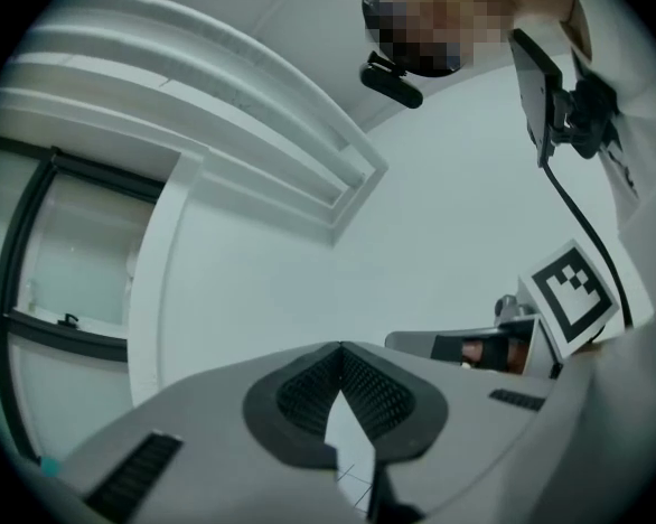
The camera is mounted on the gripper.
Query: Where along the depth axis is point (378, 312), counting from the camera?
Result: around 826 mm
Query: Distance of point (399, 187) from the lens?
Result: around 908 mm
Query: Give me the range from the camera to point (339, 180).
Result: around 1224 mm
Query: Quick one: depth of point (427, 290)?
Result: around 683 mm
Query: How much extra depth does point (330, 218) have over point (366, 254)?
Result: around 307 mm
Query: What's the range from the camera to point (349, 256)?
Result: around 1054 mm
